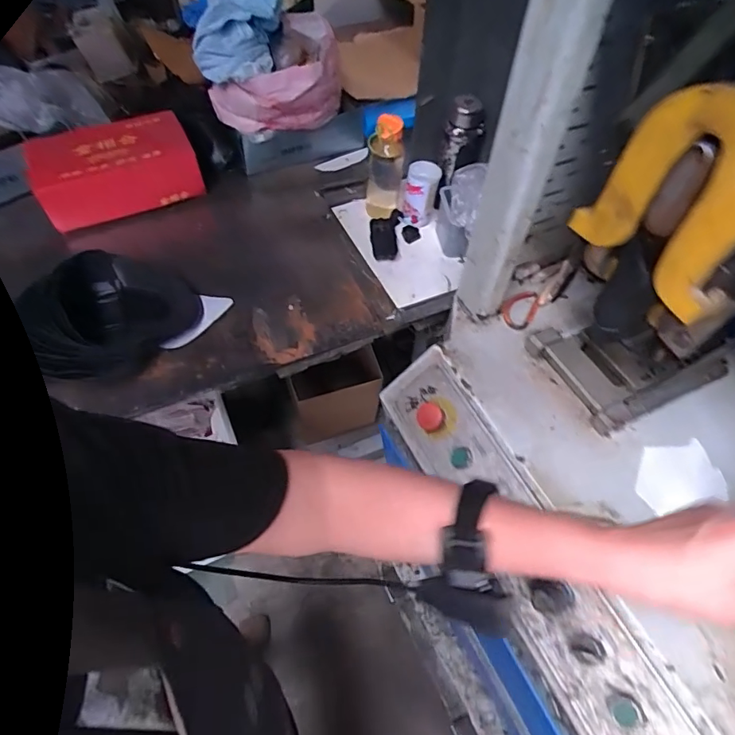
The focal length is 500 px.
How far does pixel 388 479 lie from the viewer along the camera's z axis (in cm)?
38.4

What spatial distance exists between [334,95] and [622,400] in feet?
2.644

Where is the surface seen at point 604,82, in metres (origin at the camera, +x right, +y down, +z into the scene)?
(0.283, -0.340, 0.599)

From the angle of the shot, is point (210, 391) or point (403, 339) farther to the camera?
point (403, 339)

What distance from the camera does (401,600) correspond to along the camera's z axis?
4.236 ft

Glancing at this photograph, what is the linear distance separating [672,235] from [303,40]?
2.854 ft

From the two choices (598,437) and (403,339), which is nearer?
(598,437)

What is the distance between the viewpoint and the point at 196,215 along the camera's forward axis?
1043 millimetres

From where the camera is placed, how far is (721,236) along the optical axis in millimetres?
420

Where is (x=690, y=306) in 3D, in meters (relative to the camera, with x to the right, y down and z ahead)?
(0.293, -0.055, 0.455)

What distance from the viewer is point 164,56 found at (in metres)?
1.196

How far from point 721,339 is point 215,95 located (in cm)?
101.2

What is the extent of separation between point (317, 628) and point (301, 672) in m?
0.114

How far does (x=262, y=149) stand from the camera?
1.071 m

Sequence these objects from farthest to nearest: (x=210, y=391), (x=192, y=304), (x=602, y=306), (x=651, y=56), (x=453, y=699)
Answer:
1. (x=453, y=699)
2. (x=192, y=304)
3. (x=210, y=391)
4. (x=602, y=306)
5. (x=651, y=56)

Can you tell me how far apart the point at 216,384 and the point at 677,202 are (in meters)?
0.690

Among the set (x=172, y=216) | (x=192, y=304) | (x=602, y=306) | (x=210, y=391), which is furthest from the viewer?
(x=172, y=216)

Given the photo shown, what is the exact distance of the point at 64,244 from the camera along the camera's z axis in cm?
101.4

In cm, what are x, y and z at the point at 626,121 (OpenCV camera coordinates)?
(25.3, -24.0, 49.0)

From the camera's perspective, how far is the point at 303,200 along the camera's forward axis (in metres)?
1.080

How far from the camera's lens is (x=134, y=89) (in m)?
1.179

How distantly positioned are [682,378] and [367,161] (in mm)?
763

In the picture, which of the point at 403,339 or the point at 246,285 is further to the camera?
the point at 403,339
